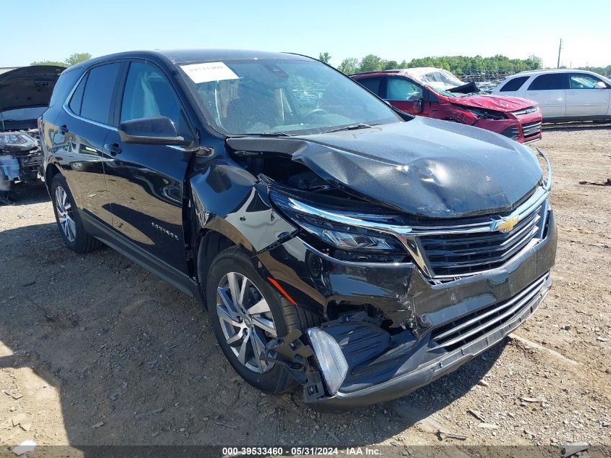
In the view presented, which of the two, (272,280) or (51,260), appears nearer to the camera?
(272,280)

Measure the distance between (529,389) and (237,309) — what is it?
1.68m

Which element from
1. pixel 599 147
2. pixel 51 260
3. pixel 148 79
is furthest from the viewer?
pixel 599 147

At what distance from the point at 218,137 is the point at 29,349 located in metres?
2.06

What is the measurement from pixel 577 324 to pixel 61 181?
475 centimetres

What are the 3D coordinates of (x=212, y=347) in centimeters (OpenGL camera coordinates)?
(-63, -80, -329)

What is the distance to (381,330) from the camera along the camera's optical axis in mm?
2174

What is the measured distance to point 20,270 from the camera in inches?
189

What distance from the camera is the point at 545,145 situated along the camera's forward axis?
37.5 ft

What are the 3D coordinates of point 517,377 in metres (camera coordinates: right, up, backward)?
(1.22, -0.85, -2.81)

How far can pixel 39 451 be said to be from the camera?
2.47m

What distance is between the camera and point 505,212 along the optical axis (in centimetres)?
243

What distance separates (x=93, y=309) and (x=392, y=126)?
274cm

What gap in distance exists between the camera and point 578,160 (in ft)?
29.6

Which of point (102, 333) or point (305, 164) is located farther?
point (102, 333)

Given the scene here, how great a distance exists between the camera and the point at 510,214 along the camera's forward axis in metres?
2.44

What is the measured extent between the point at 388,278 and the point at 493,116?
26.2ft

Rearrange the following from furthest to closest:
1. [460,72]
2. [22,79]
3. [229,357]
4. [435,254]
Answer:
[460,72]
[22,79]
[229,357]
[435,254]

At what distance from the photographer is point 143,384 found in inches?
117

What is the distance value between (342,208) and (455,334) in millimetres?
792

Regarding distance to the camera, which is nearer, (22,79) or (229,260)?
(229,260)

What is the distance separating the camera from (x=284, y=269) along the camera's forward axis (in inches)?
89.7

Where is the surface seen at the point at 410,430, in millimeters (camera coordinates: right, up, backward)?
(528, -1015, -2467)
